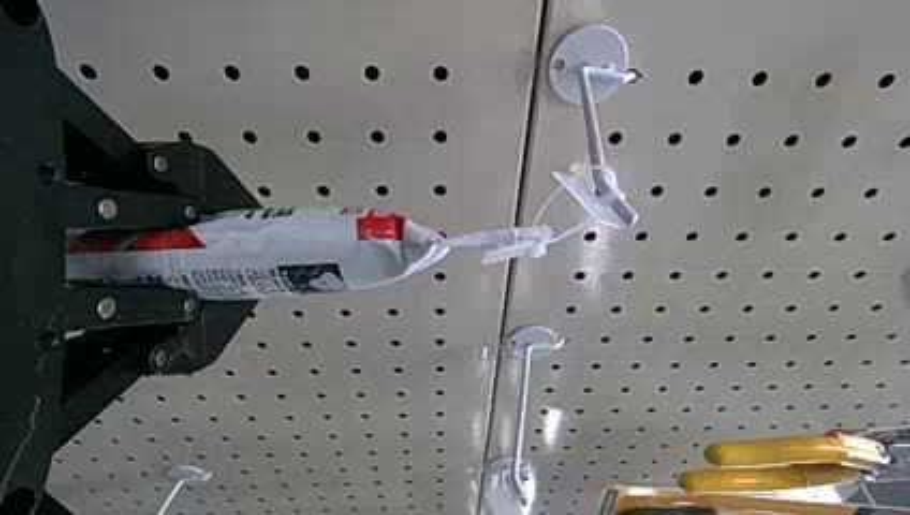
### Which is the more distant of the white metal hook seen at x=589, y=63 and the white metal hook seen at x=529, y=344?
white metal hook seen at x=529, y=344

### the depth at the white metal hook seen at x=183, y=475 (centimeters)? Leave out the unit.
41.0

